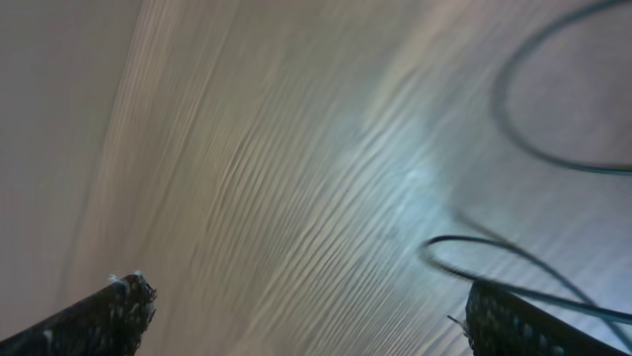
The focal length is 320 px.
Input: Camera-to-point (x=589, y=271) range in metres?
Output: Point (x=589, y=271) sits about 0.240 m away.
Input: In terms of distance from the camera, by what margin does point (x=282, y=157) exceed point (x=424, y=227) in metres?
Output: I'd say 0.066 m.
Input: Depth reading at point (x=589, y=264) in metres?
Output: 0.239 m from the camera.
Input: If I drew a straight line from point (x=589, y=264) to point (x=589, y=271), how long would it be in metres?
Output: About 0.005 m, straight-line.
